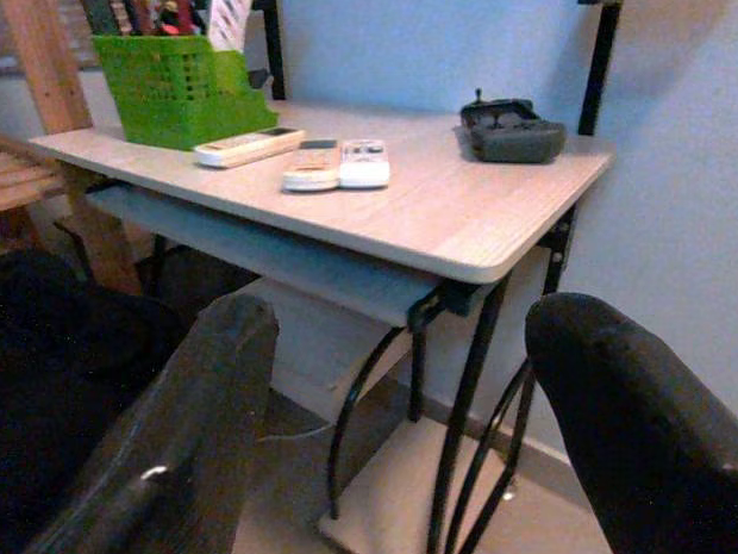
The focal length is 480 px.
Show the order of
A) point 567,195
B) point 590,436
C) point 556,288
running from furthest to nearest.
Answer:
point 556,288 → point 567,195 → point 590,436

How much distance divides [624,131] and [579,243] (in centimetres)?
15.9

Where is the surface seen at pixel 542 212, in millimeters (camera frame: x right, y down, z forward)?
(145, -54, 402)

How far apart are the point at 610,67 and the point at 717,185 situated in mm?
189

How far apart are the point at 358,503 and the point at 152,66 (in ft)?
2.53

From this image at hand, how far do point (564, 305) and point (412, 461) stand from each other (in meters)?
0.92

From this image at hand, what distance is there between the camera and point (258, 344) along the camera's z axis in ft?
0.28

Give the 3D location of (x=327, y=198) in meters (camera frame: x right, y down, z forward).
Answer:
(-0.036, -0.070, 0.426)

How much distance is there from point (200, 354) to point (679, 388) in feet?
0.22

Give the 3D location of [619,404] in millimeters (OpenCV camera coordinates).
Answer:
(37, 19, 71)

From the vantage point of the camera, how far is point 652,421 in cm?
6.4

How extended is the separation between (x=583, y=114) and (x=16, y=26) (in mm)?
706

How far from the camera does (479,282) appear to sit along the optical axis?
33.2 cm

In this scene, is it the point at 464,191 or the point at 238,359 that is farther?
the point at 464,191

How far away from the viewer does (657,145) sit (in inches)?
22.76

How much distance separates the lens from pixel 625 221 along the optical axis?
0.63 metres

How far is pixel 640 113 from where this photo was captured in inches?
22.53

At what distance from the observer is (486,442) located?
0.81 m

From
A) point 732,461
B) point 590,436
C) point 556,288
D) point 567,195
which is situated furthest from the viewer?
point 556,288

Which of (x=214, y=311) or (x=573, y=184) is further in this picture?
(x=573, y=184)

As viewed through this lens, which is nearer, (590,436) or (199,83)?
(590,436)

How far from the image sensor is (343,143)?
536 mm

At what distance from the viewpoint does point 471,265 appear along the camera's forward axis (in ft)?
1.07
